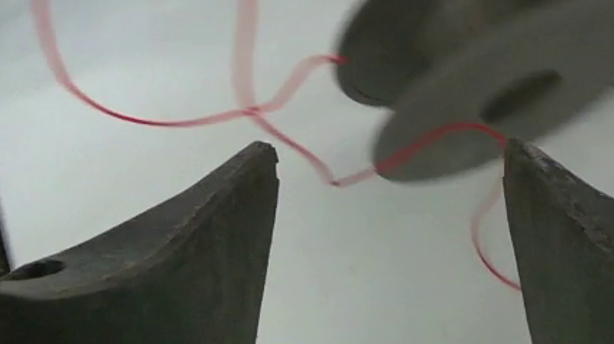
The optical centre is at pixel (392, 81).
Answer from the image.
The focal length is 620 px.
vector from the fingertips to the big spool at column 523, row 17, camera axes (x forward, y right, z down), in centimeters?

(13.8, 6.2, -4.7)

